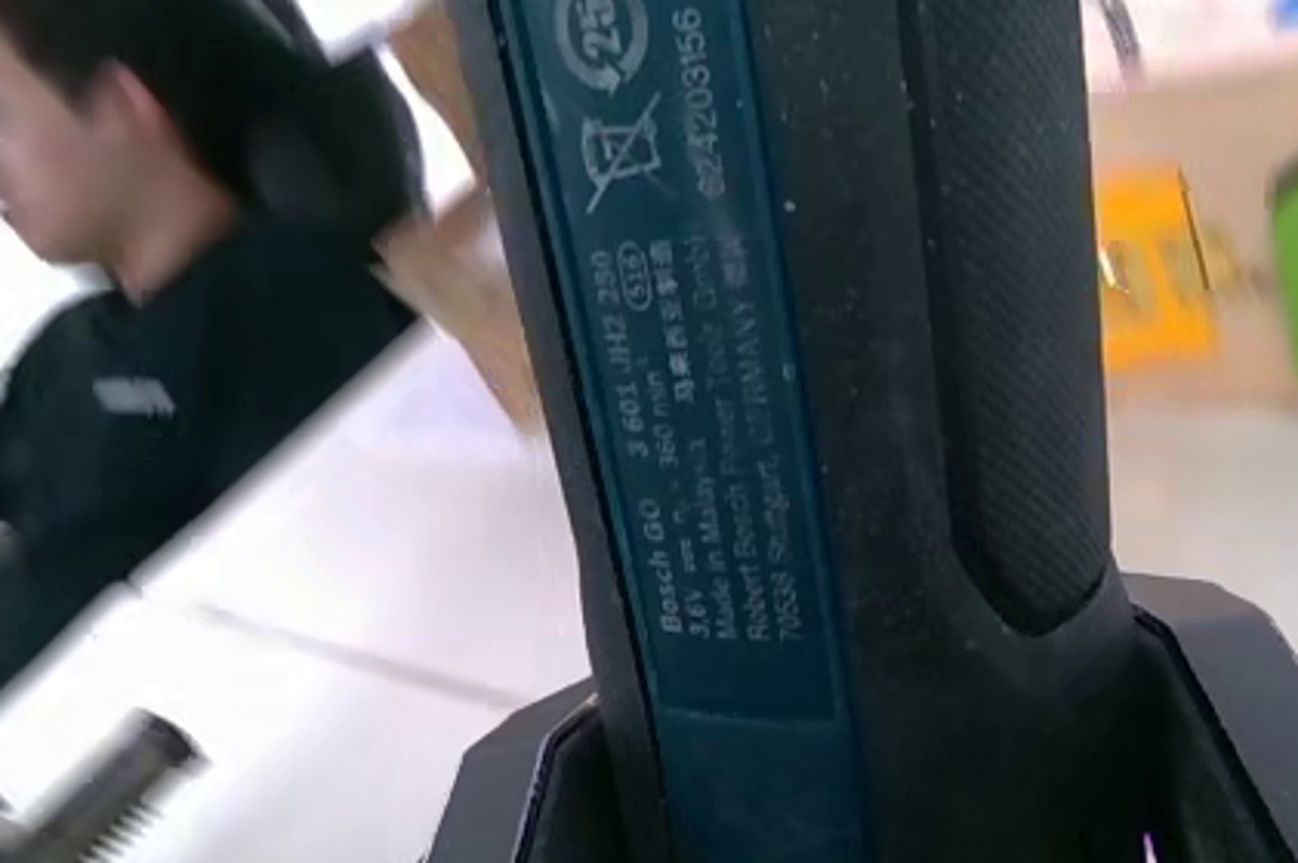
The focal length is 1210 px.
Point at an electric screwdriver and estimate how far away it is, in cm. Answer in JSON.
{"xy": [778, 75], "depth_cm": 5.9}
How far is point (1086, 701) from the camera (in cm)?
7.4
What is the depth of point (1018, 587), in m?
0.068
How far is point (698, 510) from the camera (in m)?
0.067
